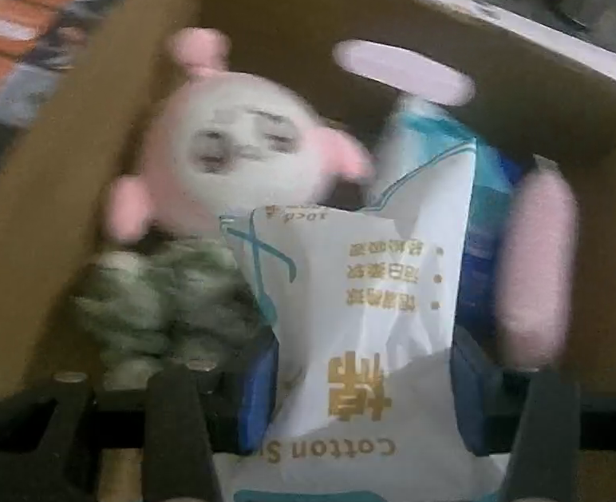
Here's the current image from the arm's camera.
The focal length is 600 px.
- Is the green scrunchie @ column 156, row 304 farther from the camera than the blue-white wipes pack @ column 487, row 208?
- no
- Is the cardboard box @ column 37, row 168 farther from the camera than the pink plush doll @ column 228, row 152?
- no
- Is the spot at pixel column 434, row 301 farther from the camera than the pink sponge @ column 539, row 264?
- no
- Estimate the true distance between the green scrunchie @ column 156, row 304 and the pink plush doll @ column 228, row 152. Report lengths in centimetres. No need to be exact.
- roughly 8 centimetres
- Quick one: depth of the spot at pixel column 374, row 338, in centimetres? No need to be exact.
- Depth: 13 centimetres.
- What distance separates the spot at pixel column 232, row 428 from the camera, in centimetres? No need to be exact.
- Estimated at 9 centimetres.
